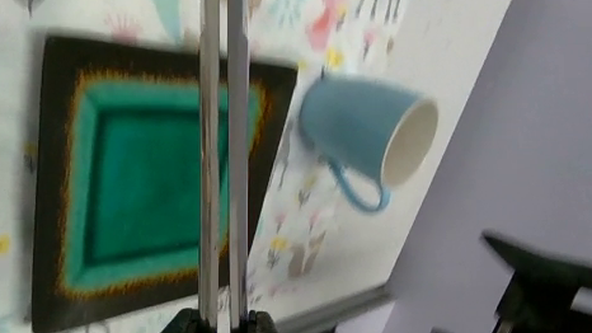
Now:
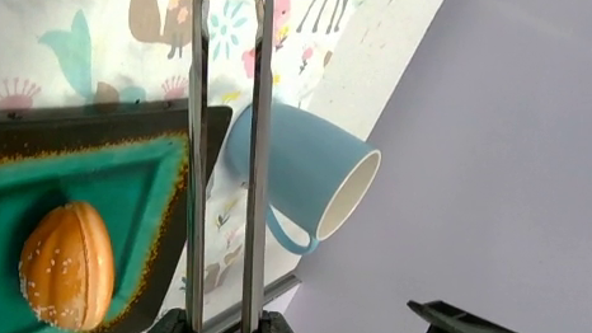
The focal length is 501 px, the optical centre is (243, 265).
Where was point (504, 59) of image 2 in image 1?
[583, 49]
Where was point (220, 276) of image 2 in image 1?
[306, 262]
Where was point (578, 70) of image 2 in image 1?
out of view
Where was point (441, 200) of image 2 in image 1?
[533, 198]
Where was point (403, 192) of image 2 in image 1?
[492, 196]
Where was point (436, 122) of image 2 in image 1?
[518, 122]
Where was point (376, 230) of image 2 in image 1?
[468, 238]
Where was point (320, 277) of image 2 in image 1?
[415, 293]
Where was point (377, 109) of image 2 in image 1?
[454, 111]
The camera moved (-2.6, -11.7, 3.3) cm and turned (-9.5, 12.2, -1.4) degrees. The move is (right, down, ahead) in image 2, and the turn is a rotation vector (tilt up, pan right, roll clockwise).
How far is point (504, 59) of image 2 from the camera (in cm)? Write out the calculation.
Match in image 1: (583, 49)
Lens distortion: small
Corrected for the turn = (583, 49) rotated by (9.5, -12.2, 1.4) degrees = (471, -18)
Disparity in y = -18 - 59 = -77 px
Pixels from centre = -18 - 265 = -283 px
Depth = (focal length × move down - pixels from centre × move ahead) / disparity = (501 × (-11.7) - (-283) × 3.3) / (-77) = (-5861.7 - (-933.9)) / (-77) = -4927.8 / (-77) = 64.0 cm
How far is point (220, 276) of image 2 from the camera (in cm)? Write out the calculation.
Match in image 1: (306, 262)
Lens distortion: small
Corrected for the turn = (306, 262) rotated by (9.5, -12.2, 1.4) degrees = (200, 178)
Disparity in y = 178 - 276 = -98 px
Pixels from centre = 178 - 265 = -87 px
Depth = (focal length × move down - pixels from centre × move ahead) / disparity = (501 × (-11.7) - (-87) × 3.3) / (-98) = (-5861.7 - (-287.1)) / (-98) = -5574.6 / (-98) = 56.9 cm
